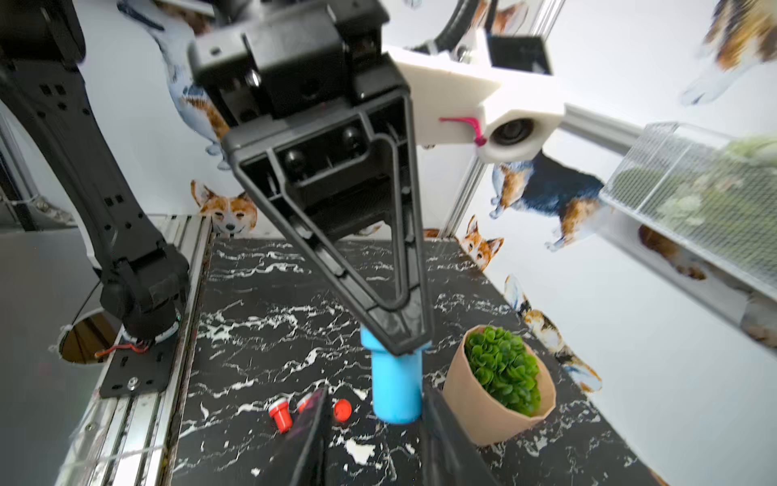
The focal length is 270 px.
lateral/vertical alignment correction for the smooth blue barrel
Reply in plain English.

The planar move that aligns the end effector with the smooth blue barrel is 0.006 m to the right and 0.013 m up.

